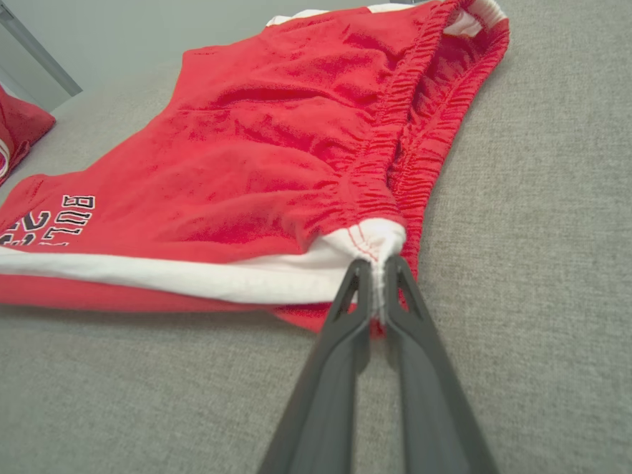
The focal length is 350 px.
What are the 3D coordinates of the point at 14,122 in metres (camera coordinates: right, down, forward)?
(-0.336, -0.129, 0.431)

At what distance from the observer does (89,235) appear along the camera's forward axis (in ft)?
0.758

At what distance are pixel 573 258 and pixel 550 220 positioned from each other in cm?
1.8

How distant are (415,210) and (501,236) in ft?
0.116

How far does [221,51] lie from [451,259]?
0.297m

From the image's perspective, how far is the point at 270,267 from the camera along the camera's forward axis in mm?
156

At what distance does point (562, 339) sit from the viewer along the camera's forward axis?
0.330ft

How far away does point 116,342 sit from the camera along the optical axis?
0.608 ft

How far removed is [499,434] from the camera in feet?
0.313

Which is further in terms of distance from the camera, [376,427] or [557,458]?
[376,427]

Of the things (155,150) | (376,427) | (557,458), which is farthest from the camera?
(155,150)

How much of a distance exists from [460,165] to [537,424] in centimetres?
10.7

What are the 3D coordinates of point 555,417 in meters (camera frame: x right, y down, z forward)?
(0.068, 0.052, 0.091)

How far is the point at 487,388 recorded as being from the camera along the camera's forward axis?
4.06 inches

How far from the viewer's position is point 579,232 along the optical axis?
4.56 inches

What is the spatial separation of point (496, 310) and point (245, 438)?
0.328 feet

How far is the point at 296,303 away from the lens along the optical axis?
14.2 centimetres

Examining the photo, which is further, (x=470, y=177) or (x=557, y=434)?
(x=470, y=177)

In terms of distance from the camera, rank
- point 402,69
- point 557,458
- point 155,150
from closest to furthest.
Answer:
point 557,458 < point 402,69 < point 155,150

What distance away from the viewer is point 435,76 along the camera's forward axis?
189mm

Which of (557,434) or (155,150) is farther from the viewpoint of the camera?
(155,150)

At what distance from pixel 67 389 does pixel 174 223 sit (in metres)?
0.095

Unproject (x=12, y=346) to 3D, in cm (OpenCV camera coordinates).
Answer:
(-17.8, 6.4, 22.6)
